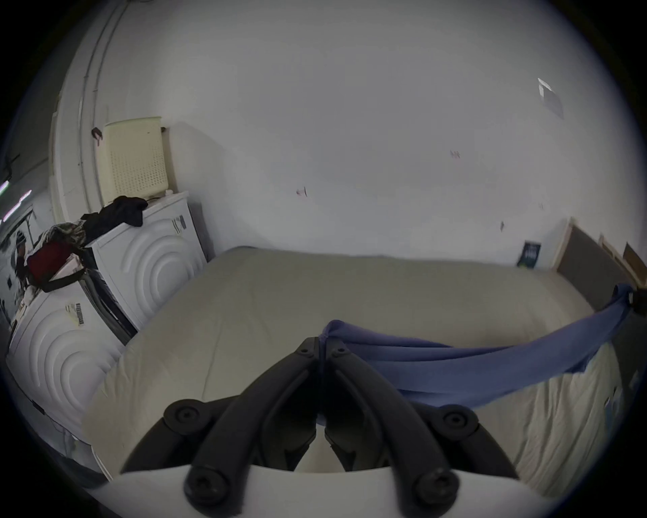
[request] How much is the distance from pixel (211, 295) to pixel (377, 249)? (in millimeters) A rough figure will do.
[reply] 719
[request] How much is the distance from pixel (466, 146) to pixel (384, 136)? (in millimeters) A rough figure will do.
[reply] 346
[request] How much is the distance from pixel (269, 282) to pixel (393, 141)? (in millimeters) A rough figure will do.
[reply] 703
